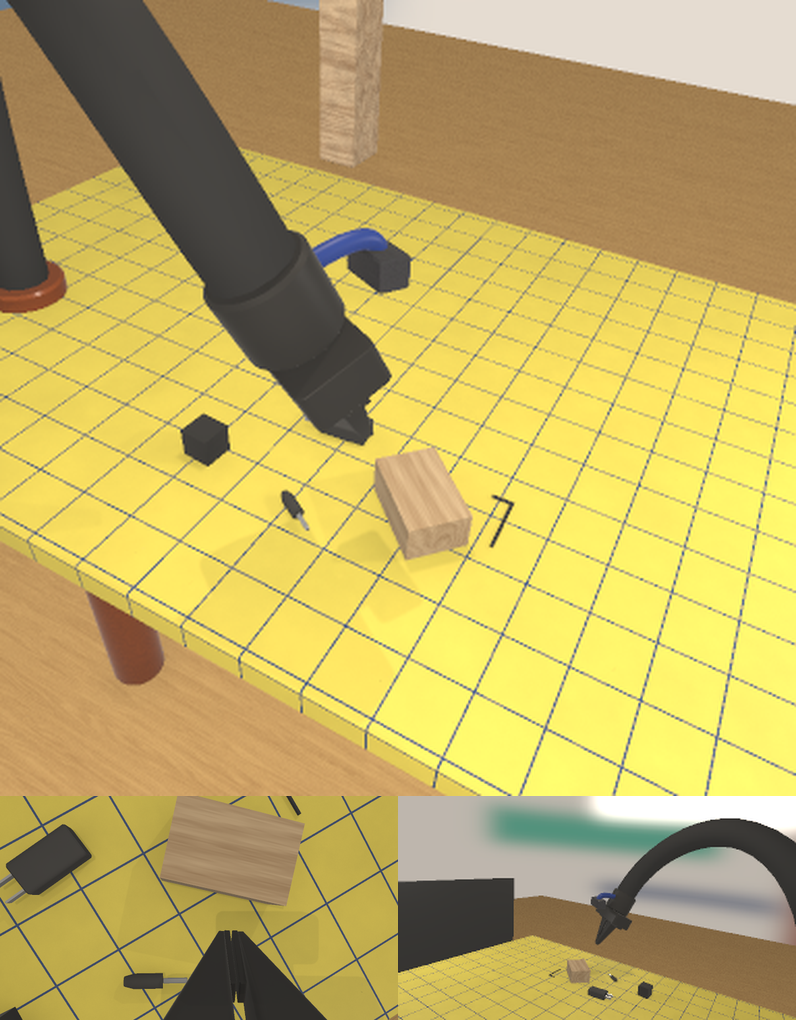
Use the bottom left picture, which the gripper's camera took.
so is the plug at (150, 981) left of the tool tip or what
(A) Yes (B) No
A
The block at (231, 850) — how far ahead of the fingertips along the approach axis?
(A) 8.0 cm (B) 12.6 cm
A
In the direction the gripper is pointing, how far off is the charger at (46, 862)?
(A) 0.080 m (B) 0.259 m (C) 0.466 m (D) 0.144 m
A
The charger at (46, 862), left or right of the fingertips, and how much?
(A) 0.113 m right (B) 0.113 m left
B
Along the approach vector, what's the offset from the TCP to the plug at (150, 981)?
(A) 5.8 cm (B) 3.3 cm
A
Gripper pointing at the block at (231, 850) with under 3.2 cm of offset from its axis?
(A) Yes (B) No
A
